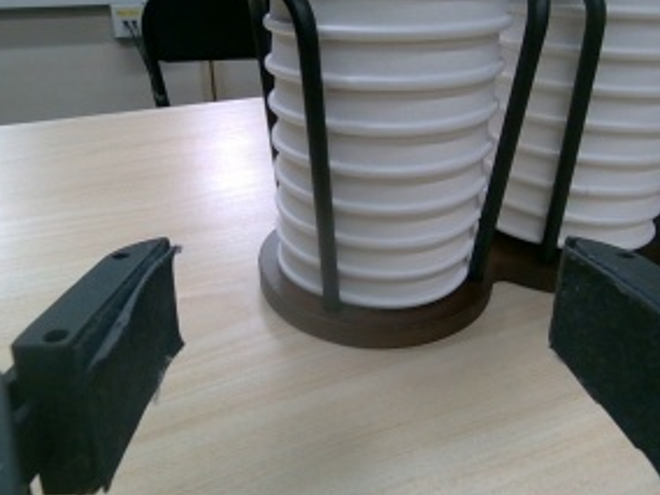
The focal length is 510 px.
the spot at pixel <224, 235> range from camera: 10.9 in
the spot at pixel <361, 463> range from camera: 6.1 in
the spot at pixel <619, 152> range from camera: 8.1 in
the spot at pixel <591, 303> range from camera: 3.5 in
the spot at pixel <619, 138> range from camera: 8.0 in
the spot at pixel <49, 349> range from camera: 2.4 in
